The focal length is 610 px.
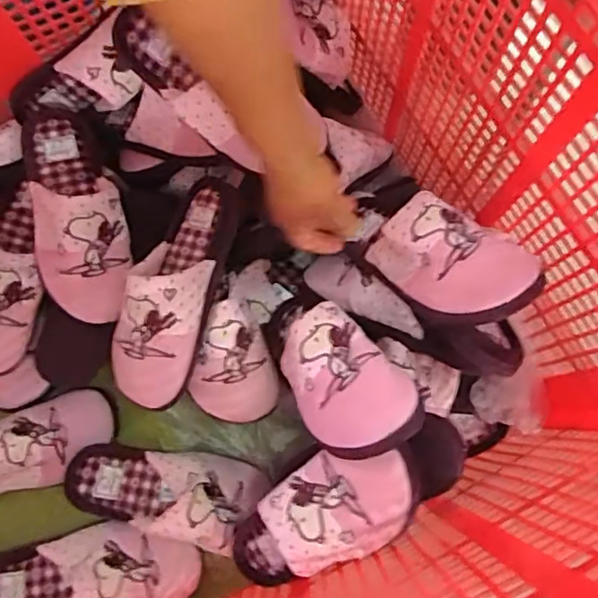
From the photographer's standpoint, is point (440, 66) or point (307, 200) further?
point (440, 66)

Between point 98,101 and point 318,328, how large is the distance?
1.308ft

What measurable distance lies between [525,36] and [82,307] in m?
0.488

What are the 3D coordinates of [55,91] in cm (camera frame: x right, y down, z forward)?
(-27.8, -23.7, 69.1)

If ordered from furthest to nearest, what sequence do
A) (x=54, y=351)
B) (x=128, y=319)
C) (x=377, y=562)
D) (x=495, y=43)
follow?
1. (x=54, y=351)
2. (x=128, y=319)
3. (x=377, y=562)
4. (x=495, y=43)

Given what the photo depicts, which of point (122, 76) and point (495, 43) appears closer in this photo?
point (495, 43)

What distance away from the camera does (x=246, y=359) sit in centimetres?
64.3

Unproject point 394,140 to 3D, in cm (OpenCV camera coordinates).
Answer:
(12.1, -20.1, 76.3)

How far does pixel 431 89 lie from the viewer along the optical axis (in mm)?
607

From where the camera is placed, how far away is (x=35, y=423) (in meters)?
0.700

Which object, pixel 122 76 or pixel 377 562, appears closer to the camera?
pixel 377 562

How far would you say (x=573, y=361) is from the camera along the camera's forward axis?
62.1cm

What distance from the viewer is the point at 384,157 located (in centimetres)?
74.1

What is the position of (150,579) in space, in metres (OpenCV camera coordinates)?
(-0.158, 0.299, 0.664)

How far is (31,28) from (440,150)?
44.9cm

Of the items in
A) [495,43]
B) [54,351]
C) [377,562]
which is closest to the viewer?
[495,43]

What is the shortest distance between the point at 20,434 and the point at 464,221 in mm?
527

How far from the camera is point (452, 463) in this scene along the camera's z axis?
538mm

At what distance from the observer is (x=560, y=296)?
0.577 metres

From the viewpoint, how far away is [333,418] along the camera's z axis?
1.760ft

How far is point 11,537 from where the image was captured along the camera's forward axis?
2.287 feet

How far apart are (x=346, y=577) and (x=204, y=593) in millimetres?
234

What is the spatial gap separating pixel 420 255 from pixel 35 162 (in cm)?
43.4
